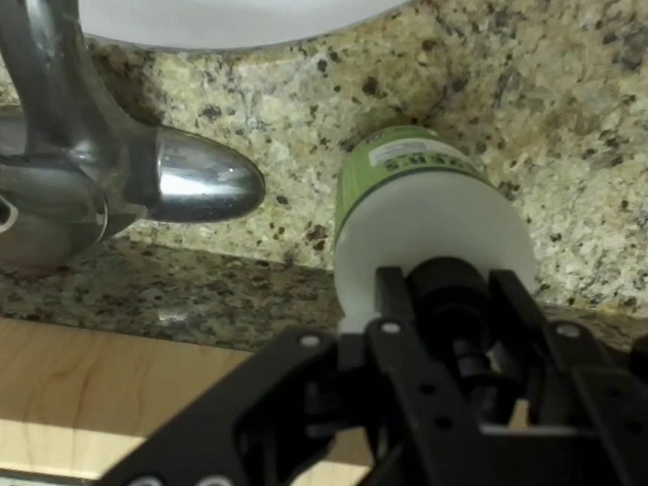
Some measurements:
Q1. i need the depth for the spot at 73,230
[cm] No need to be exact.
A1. about 23 centimetres

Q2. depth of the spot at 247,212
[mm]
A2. about 308 millimetres

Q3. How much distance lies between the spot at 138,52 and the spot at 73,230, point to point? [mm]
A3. about 100 millimetres

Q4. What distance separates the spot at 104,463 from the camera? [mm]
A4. about 207 millimetres

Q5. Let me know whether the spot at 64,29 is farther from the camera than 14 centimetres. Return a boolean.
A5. true

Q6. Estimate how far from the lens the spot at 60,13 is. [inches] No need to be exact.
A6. about 8 inches

